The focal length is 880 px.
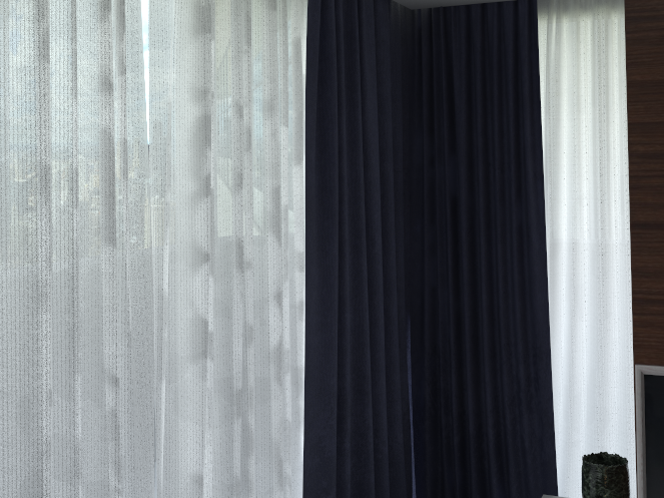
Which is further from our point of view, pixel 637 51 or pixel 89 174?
pixel 637 51

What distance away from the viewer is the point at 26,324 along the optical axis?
2.01m

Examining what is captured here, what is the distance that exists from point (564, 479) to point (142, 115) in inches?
111

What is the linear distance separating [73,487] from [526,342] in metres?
2.49

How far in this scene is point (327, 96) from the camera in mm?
3383

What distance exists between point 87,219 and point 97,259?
0.10 metres

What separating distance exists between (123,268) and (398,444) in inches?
84.9

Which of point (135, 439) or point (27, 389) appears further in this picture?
point (135, 439)

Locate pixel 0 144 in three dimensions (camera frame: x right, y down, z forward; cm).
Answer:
(-74, -23, 197)

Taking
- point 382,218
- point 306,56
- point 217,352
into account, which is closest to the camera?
point 217,352

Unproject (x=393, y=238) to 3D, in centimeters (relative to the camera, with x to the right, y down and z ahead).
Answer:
(28, -5, 401)

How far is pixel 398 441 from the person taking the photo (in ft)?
13.5

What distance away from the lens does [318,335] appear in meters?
3.41

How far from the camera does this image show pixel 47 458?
205 centimetres

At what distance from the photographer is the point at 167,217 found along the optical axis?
2.48 metres

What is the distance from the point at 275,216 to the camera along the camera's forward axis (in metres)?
3.01

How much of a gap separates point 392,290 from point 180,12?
1.86 meters

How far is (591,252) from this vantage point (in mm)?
4086

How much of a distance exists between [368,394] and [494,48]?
167cm

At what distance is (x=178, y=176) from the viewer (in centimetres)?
257

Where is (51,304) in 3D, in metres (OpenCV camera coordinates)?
(-0.63, 0.12, 2.03)

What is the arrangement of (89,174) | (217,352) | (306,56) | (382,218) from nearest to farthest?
1. (89,174)
2. (217,352)
3. (306,56)
4. (382,218)

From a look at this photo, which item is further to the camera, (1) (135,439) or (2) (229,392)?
(2) (229,392)
